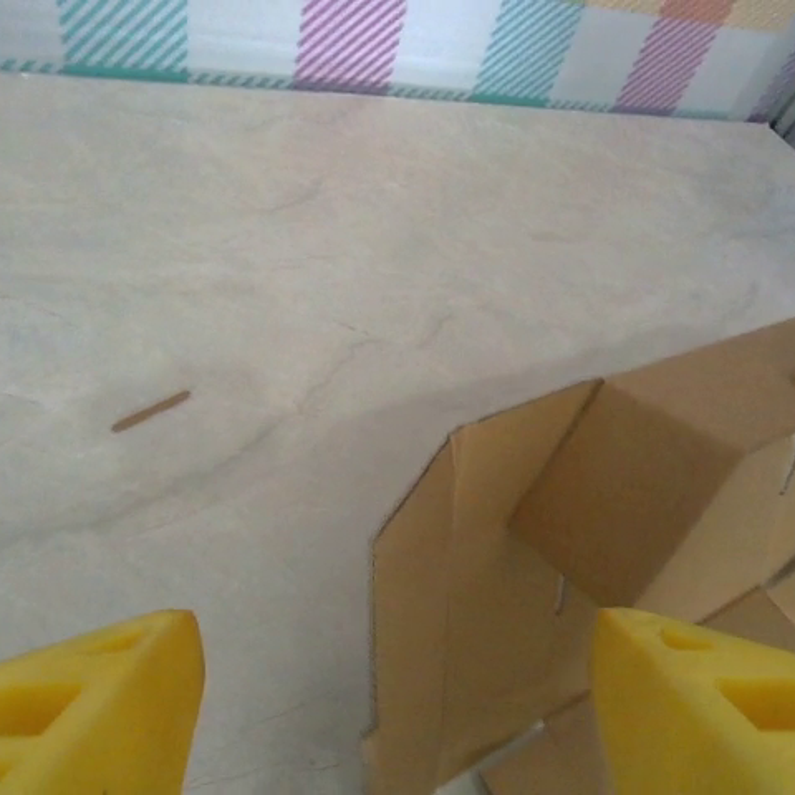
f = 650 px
[request] When the small wooden splinter at column 176, row 398 is dragged toward the photo's centre, which side of it trails, right or left?
[reply] left
[request] To drag the box at column 661, row 487 away from the centre of the photo, which way should it be pulled, right or left?
[reply] right
